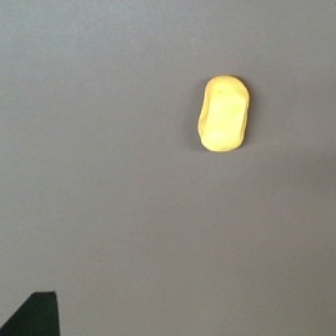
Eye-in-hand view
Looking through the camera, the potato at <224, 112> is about 58 cm away.
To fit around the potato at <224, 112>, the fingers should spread 6 cm.
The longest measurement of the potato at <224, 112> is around 9 cm.
